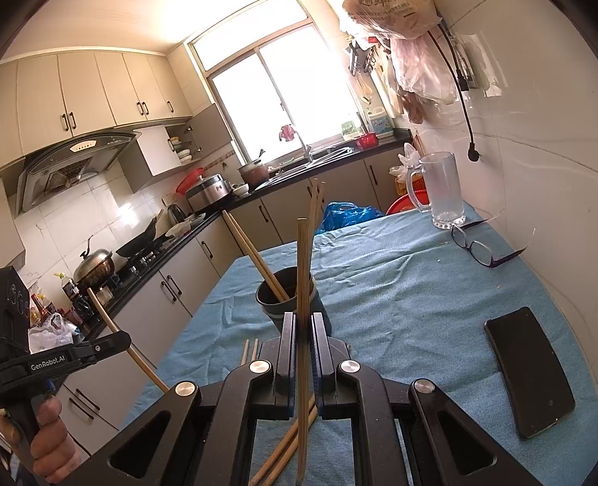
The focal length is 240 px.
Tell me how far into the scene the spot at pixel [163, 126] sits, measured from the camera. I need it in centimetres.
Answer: Around 163.0 cm.
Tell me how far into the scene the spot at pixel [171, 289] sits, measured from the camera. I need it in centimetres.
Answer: Around 114.0 cm.
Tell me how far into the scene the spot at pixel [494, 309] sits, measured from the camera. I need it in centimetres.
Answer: Around 23.0 cm.
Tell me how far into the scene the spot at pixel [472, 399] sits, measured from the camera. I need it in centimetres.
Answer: Around 15.4 cm.
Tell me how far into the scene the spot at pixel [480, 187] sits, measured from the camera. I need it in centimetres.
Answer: Around 57.8 cm.
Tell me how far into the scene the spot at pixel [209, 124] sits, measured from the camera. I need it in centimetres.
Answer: Around 194.4 cm.
